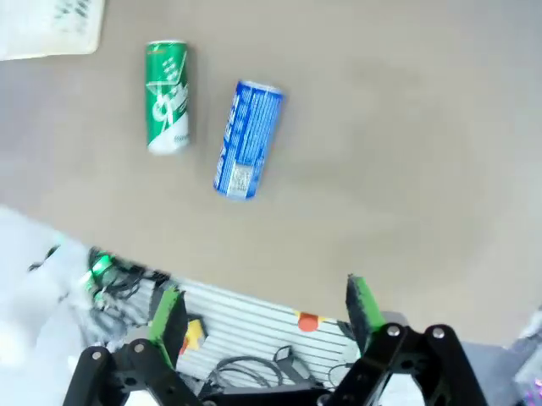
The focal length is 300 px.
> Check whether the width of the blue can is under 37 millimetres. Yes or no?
No
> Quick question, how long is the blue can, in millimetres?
129
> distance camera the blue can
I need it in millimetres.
303
